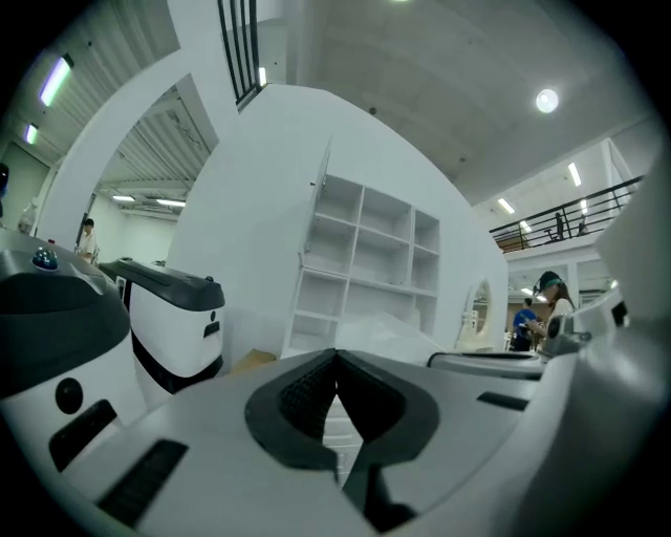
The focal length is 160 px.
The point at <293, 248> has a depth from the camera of 1.177 meters.
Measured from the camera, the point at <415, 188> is 1.495 meters away.
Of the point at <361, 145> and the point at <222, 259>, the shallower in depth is the point at <222, 259>.
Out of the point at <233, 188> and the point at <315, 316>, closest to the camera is the point at <315, 316>.
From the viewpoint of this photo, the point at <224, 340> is 0.989 meters away.
